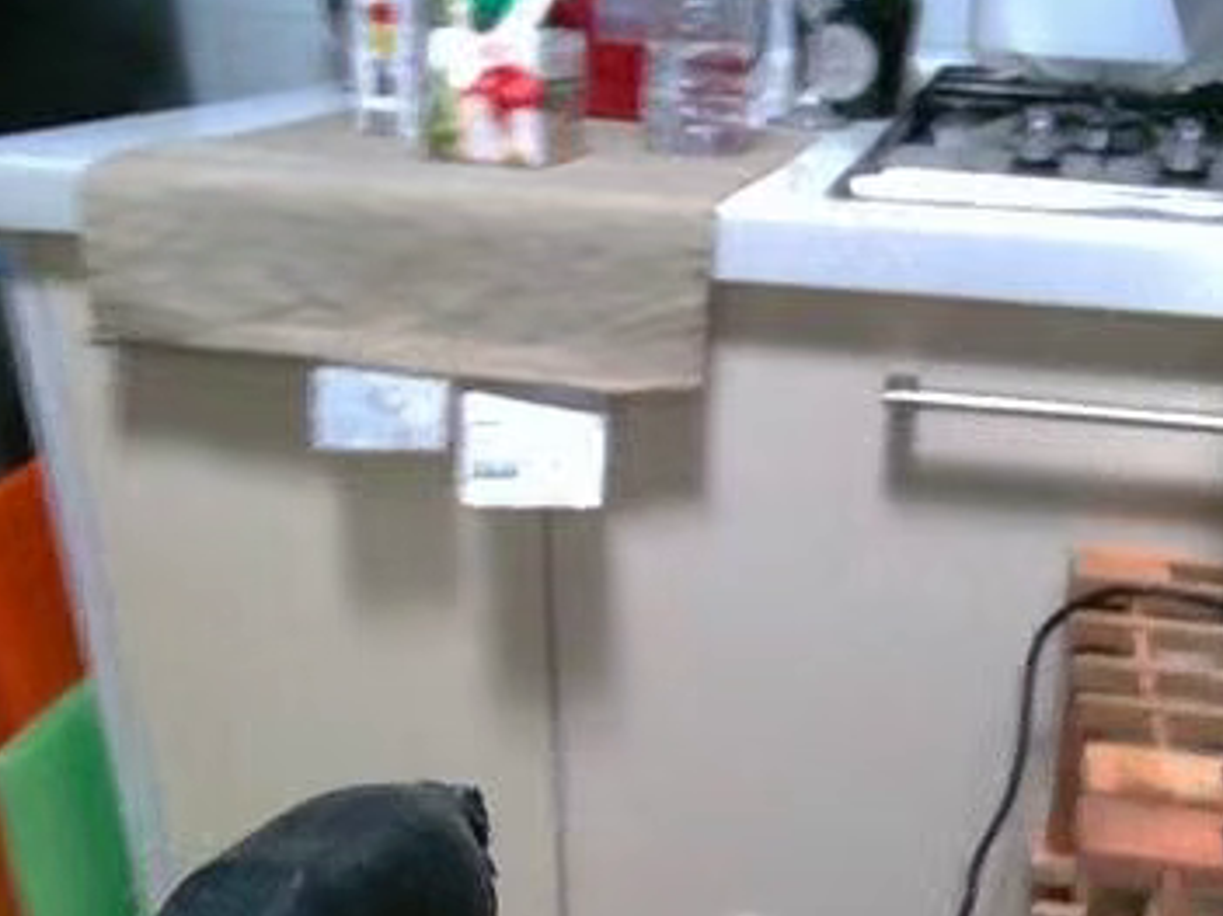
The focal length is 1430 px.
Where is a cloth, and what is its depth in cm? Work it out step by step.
Pixel: (315, 245)
Opposite edges: (90, 218), (708, 265)
Apparent size = sqrt((708 - 90)^2 + (265 - 218)^2) = 620 px
True size: about 30.8 cm
Depth = focal length * true size / apparent size = 1430 * 30.8 / 620 = 71.0 cm
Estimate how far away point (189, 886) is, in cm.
7.9
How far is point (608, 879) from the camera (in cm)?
86.8
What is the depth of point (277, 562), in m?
0.79
